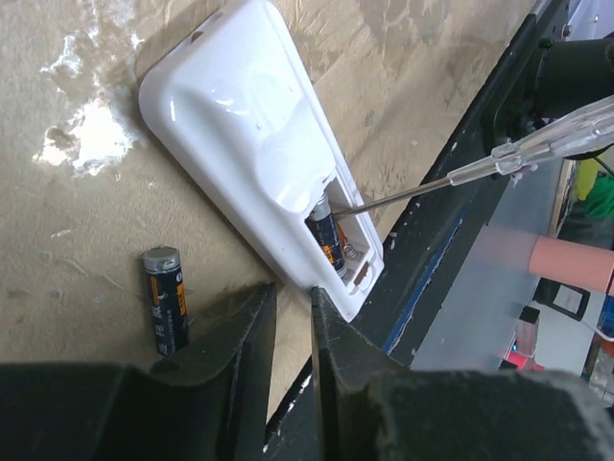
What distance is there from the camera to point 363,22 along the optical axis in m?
0.155

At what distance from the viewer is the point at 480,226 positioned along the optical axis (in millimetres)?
333

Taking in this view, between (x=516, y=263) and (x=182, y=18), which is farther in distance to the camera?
(x=516, y=263)

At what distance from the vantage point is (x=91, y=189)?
92 mm

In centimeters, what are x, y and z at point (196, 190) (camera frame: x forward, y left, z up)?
(11.4, 3.6, 1.3)

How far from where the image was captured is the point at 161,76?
0.283ft

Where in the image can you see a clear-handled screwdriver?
[538,148]

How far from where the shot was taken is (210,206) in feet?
0.380

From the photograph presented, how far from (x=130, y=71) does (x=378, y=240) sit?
11.7 cm

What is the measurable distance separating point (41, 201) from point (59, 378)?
68mm

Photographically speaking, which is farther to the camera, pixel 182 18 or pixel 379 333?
pixel 379 333

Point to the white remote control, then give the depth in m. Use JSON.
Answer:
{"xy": [249, 144], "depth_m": 0.101}

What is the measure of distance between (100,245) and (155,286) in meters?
0.018

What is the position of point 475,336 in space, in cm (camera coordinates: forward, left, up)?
(43.1, -18.8, -11.9)

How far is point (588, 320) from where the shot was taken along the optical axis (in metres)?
2.026

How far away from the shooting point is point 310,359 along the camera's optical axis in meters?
0.188

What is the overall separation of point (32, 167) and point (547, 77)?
360 millimetres

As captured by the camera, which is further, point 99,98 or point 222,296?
point 222,296

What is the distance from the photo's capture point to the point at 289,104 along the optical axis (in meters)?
0.107
